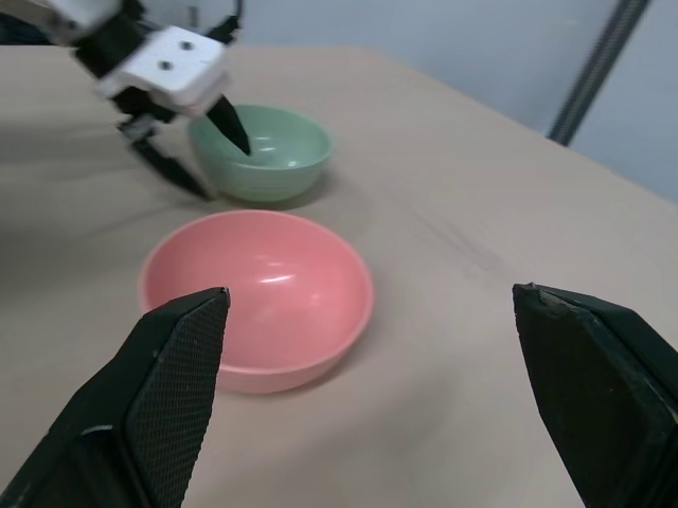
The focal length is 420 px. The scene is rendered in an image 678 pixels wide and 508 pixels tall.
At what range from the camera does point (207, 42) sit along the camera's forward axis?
270 mm

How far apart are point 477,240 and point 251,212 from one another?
233 mm

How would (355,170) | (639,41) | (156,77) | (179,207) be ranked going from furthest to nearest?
(639,41), (355,170), (179,207), (156,77)

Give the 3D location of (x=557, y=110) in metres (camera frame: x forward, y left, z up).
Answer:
(0.845, -0.460, 0.293)

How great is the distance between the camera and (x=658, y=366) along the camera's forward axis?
2.42 inches

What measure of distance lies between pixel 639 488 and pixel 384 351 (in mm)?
224

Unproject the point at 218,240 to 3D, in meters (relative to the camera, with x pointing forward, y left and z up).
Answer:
(0.287, 0.078, 0.009)

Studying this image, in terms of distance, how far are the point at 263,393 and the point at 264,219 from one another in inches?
4.71

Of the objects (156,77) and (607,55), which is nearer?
(156,77)

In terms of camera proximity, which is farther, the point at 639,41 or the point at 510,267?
the point at 639,41

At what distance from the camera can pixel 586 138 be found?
823 mm

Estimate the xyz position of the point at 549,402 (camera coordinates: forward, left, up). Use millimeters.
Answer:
(82, -43, -30)

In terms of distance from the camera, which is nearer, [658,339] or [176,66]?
[658,339]

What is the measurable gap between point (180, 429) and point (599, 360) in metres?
0.07

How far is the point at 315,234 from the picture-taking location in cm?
29.6

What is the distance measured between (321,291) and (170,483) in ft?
0.79

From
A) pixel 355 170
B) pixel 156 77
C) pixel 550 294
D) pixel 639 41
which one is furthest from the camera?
pixel 639 41

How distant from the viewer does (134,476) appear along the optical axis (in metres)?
0.06

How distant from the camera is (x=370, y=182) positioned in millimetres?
453

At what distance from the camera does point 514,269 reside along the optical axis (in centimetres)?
38.6

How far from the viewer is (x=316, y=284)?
0.31m

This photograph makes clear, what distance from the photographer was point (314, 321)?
28.8 centimetres
